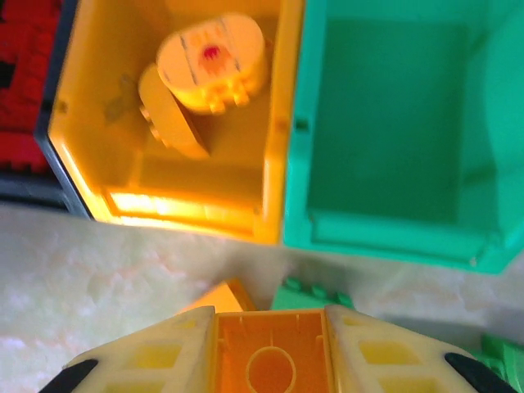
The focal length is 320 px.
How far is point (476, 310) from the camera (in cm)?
19.9
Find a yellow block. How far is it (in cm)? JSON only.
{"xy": [168, 119], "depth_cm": 20.4}
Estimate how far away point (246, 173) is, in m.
0.226
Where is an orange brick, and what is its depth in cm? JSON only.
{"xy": [270, 368], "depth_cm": 8.2}
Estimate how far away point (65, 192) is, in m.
0.192
